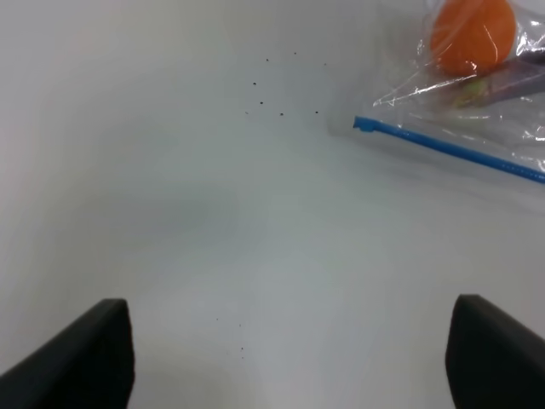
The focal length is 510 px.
Relative to the surface at (297,292), the surface at (160,118) is further back by 7.2 centimeters.
Looking through the camera, the bag at (477,97) is about 53.2 centimeters away.
Of the surface at (66,33) and the surface at (456,271), the shallower in depth is the surface at (456,271).
The extra depth of the surface at (180,30) over the surface at (205,180) is 8.4 centimeters.
The vector from the bag at (477,97) to the surface at (66,33) has a length of 44.0 centimeters.
Along the camera's viewing axis, the surface at (512,131) is 52.4 centimeters out.
